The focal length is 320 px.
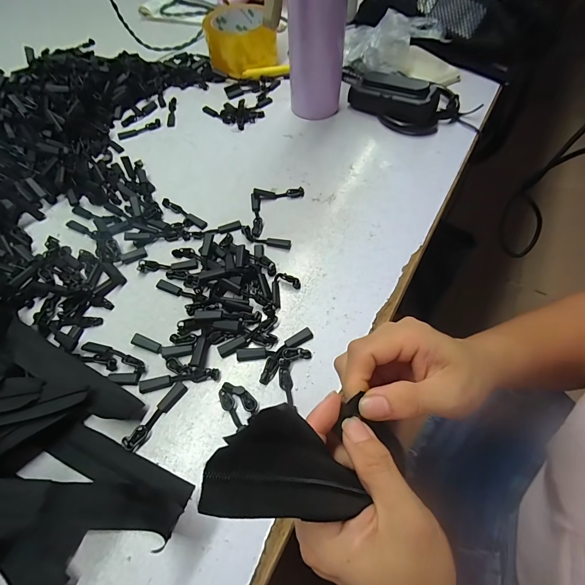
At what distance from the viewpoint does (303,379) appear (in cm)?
24.8

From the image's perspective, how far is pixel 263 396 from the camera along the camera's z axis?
0.24 meters

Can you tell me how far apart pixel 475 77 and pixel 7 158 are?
0.59 metres

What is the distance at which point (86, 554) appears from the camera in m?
0.20

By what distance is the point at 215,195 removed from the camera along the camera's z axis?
0.35m

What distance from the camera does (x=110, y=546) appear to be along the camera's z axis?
199 millimetres

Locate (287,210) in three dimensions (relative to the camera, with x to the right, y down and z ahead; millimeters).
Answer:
(-5, -88, 338)

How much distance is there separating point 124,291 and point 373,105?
1.194ft

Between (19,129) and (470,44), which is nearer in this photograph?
(19,129)

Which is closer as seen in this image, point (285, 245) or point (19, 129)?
point (285, 245)

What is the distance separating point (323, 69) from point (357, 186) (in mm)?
163

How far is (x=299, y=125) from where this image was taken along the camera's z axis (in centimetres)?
40.9

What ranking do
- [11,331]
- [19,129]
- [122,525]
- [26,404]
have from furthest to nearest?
1. [19,129]
2. [11,331]
3. [26,404]
4. [122,525]

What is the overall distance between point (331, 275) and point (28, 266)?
287 millimetres

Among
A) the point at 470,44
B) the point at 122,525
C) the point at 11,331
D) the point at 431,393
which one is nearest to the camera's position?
the point at 431,393

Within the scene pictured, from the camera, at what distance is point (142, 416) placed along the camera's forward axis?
0.779ft

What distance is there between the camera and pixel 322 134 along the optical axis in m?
0.40

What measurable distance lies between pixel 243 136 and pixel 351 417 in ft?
1.19

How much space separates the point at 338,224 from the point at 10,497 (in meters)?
0.30

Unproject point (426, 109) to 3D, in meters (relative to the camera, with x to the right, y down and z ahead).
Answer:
(0.158, -0.216, 0.376)

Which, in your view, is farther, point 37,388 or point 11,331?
point 11,331

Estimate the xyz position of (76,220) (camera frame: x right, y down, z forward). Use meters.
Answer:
(-0.229, -0.076, 0.337)

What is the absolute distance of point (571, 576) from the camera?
163 mm
